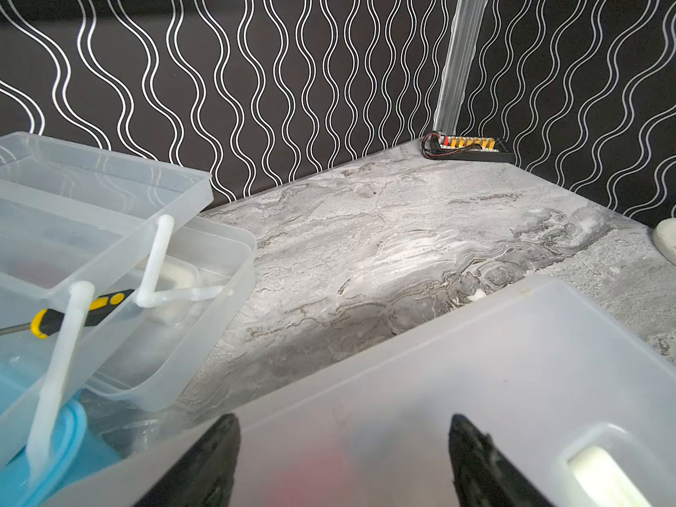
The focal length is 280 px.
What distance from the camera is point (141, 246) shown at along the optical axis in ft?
0.60

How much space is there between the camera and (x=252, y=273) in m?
0.30

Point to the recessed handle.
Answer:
(596, 474)

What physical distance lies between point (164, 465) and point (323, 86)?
462 millimetres

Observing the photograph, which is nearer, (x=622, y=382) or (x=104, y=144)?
(x=622, y=382)

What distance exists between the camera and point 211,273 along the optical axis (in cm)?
32.3

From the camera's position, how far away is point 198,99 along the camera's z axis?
0.36 metres

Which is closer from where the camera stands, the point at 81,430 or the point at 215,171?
the point at 81,430

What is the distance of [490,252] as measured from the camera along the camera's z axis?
0.32 meters

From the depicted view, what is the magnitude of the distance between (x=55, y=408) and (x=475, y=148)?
587 millimetres

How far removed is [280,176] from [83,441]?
15.71 inches

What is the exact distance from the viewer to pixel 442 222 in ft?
1.17

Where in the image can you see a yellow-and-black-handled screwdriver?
(102, 313)

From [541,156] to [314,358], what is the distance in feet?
1.72

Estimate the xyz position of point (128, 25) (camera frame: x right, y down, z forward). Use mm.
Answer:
(-218, -223, 294)

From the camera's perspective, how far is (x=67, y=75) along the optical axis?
0.29 meters

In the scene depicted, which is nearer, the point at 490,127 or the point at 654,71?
the point at 654,71

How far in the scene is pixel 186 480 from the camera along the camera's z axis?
67mm

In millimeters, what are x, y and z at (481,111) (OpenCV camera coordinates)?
(298, -275, 565)
